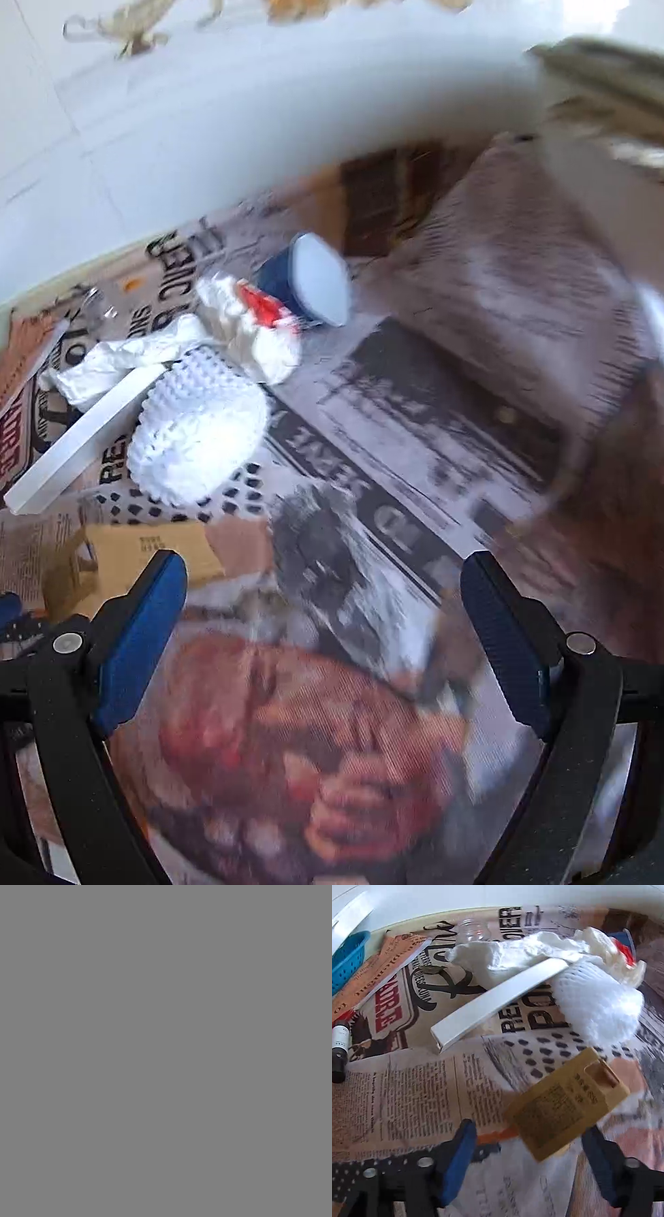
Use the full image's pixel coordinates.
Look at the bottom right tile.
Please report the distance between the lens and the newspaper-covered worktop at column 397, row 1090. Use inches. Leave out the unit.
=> 5.6
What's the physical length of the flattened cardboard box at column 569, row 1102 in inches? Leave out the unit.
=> 2.5
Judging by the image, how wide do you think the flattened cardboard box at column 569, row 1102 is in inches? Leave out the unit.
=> 1.4
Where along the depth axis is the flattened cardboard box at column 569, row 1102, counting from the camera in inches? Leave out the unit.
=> 4.1
